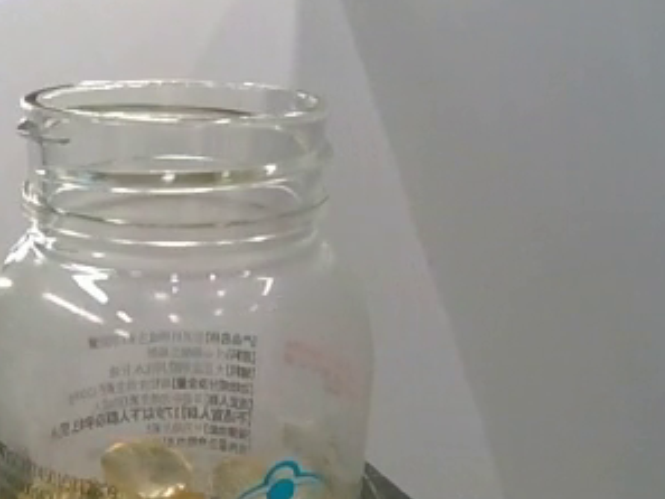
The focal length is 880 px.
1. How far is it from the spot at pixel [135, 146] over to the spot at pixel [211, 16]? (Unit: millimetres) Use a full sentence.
Measured point to point, the spot at pixel [135, 146] and the spot at pixel [211, 16] are 919 millimetres apart.
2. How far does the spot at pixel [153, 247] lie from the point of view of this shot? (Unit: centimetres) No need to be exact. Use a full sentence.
The spot at pixel [153, 247] is at a depth of 9 centimetres.
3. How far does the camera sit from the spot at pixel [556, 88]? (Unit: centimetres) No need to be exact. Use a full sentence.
The spot at pixel [556, 88] has a depth from the camera of 84 centimetres.
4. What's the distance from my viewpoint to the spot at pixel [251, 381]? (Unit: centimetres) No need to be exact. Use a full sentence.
The spot at pixel [251, 381] is at a depth of 10 centimetres.
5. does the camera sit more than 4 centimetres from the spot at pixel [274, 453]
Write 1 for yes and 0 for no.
1
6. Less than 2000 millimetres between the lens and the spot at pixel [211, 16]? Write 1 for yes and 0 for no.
1
